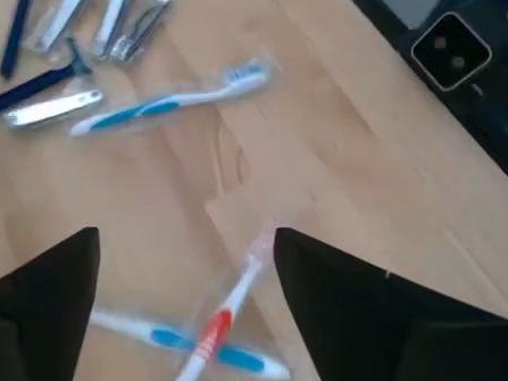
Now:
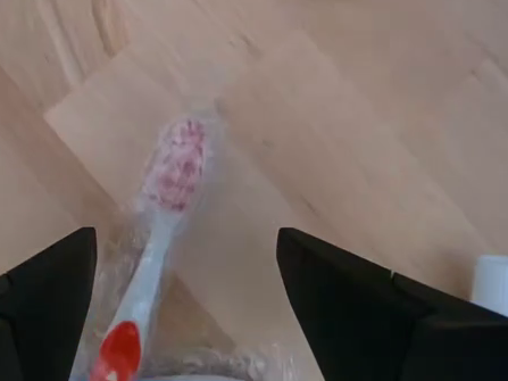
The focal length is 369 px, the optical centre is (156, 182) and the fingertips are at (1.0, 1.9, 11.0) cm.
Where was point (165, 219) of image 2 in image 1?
[254, 265]
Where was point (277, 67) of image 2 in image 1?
[324, 208]
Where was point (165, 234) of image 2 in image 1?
[252, 272]
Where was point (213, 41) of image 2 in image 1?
[292, 188]
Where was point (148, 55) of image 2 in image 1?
[259, 187]
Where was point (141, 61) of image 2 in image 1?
[255, 190]
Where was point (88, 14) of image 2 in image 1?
[233, 161]
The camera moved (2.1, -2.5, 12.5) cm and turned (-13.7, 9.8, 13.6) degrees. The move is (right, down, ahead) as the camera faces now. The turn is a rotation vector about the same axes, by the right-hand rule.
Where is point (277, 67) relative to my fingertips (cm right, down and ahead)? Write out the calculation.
In image 1: (324, 208)
Lens distortion: small
Without the rotation = (324, 208) rotated by (13.7, -9.8, -13.6) degrees = (247, 89)
Parallax in x = 247 − 277 = -30 px
Pixels from centre = 247 − 156 = 91 px
Depth = (focal length × move right − pixels from centre × move ahead) / parallax = (369 × 2.1 − 91 × 12.5) / (-30) = (774.9 − 1137.5) / (-30) = -362.6 / (-30) = 12.1 cm
Right of the camera = (x − centre x) × depth / focal length = (277 − 156) × 12.1 / 369 = 4.0 cm
Down from the camera = (y − centre y) × depth / focal length = (67 − 182) × 12.1 / 369 = -3.8 cm
From the fingertips = (right, down, depth) − fingertips = (4.0, -3.8, 12.1) − (1.0, 1.9, 11.0) = (3.0, -5.7, 1.1) cm
Between the fingers? no
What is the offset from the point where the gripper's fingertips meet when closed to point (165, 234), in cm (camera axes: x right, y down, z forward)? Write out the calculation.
In image 1: (252, 272)
Lens distortion: small
Without the rotation = (252, 272) rotated by (13.7, -9.8, -13.6) degrees = (193, 165)
Parallax in y = 165 − 234 = -69 px
Pixels from centre = 165 − 182 = -17 px
Depth = (focal length × move down − pixels from centre × move ahead) / parallax = (369 × (-2.5) − (-17) × 12.5) / (-69) = (-922.5 − (-212.5)) / (-69) = -710 / (-69) = 10.3 cm
Right of the camera = (x − centre x) × depth / focal length = (165 − 156) × 10.3 / 369 = 0.3 cm
Down from the camera = (y − centre y) × depth / focal length = (234 − 182) × 10.3 / 369 = 1.5 cm
From the fingertips = (right, down, depth) − fingertips = (0.3, 1.5, 10.3) − (1.0, 1.9, 11.0) = (-0.7, -0.4, -0.7) cm
Between the fingers? yes
